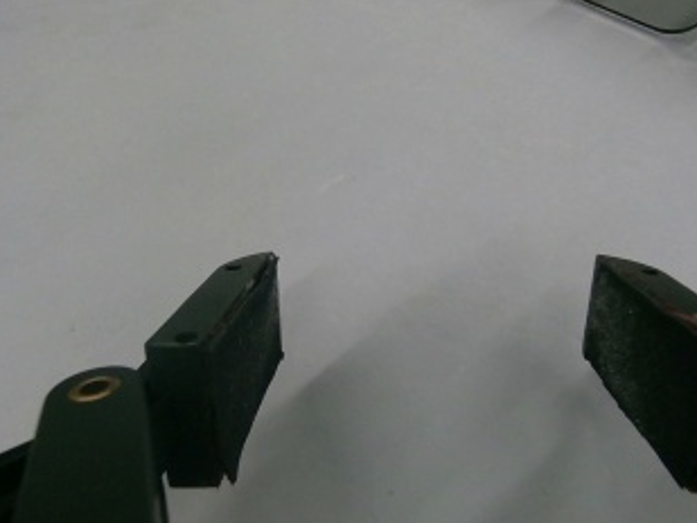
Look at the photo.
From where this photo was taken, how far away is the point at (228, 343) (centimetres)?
7.3 cm.

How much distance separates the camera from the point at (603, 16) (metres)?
0.179 m.

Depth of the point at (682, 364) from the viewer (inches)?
2.6 in.

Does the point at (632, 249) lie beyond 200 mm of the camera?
No.

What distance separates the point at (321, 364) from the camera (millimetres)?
116 mm.

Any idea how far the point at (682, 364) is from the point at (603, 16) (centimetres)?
16.4 cm.

